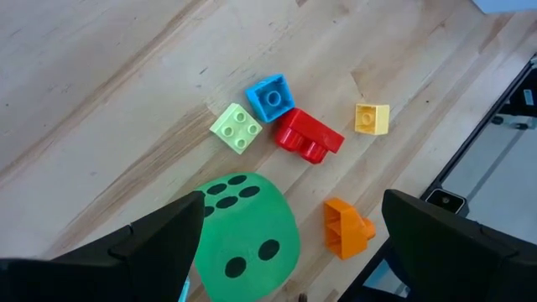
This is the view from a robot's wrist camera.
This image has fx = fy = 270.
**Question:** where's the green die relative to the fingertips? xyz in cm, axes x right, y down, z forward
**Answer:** (-2.9, 3.8, 8.1)

